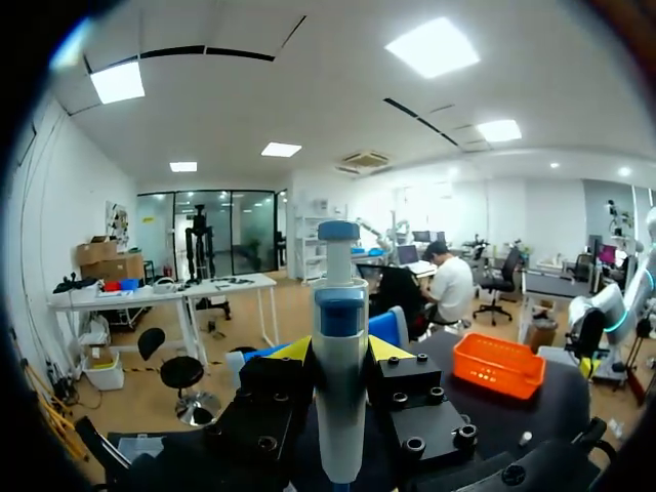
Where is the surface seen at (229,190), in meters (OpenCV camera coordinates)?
(-2.883, -1.756, 5.036)

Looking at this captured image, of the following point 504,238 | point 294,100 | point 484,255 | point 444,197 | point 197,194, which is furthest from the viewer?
point 444,197

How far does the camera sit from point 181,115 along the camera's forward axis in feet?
5.628

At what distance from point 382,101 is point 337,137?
47.81 inches

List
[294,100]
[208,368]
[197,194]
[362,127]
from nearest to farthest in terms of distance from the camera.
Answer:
[208,368] < [294,100] < [362,127] < [197,194]

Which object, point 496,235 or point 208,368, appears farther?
point 496,235

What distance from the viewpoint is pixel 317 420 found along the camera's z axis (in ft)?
1.270

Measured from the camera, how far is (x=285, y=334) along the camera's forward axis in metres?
2.358

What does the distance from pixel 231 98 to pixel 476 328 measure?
3.953 m

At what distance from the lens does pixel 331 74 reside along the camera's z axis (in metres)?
1.518

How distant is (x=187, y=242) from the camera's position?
245.5cm

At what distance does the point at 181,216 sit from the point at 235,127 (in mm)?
3291

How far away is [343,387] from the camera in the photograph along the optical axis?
78 millimetres

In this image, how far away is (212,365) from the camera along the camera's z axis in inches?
62.46

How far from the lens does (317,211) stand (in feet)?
16.249

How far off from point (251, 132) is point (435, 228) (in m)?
4.963

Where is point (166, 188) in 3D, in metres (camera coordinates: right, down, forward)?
(-4.375, -1.748, 4.052)

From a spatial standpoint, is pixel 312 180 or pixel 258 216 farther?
pixel 258 216

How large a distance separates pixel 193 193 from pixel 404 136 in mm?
5006

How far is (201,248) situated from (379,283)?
2417 mm

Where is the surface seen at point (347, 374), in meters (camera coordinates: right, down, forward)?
(0.004, 0.048, 0.079)

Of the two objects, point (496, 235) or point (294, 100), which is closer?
point (294, 100)

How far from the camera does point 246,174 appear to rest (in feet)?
15.759
